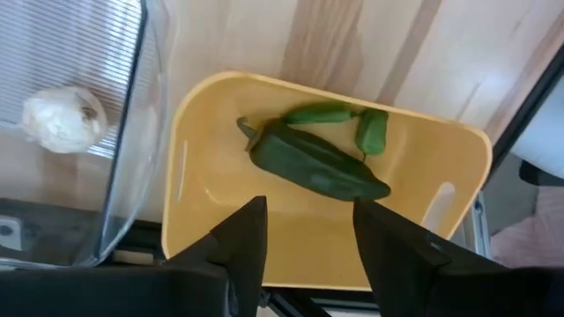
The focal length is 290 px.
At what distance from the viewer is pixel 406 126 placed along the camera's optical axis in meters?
0.25

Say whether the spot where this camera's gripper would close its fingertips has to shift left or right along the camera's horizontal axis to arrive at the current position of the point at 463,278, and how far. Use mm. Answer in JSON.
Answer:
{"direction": "right", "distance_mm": 21}

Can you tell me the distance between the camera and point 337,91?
0.765 ft

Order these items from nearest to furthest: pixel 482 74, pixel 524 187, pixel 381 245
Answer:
pixel 381 245
pixel 482 74
pixel 524 187

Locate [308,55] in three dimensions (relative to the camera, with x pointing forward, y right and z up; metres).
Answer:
(0.217, 0.018, 0.081)

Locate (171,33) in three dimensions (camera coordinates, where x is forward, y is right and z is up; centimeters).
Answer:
(19.6, -7.8, 8.9)

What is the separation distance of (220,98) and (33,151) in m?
0.15

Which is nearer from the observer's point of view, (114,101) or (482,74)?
(114,101)

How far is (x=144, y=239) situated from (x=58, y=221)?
0.07 meters

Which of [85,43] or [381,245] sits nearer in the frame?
[381,245]

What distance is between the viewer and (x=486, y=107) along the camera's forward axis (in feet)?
0.86

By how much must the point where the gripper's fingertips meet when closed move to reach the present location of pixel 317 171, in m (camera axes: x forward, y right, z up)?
(0.114, 0.015, 0.012)

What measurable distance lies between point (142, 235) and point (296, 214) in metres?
0.14

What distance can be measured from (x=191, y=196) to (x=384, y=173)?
175 mm

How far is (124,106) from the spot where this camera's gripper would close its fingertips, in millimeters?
88

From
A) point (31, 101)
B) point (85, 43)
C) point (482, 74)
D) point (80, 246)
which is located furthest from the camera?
point (482, 74)

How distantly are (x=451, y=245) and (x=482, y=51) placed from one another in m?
0.24

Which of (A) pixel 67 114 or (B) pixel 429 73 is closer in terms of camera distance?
(A) pixel 67 114

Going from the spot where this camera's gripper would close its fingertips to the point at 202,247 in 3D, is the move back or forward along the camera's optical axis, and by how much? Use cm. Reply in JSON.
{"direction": "back", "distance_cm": 4.2}

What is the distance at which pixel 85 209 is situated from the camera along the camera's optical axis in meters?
0.24

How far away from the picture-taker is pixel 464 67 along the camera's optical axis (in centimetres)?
24.1

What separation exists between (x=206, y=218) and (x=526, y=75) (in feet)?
1.01

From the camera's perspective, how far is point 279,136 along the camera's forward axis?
0.689ft

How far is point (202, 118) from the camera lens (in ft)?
0.67

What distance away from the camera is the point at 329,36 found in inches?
8.39

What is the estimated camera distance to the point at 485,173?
193 millimetres

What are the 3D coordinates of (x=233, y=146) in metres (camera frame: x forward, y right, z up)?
(0.237, -0.043, 0.012)
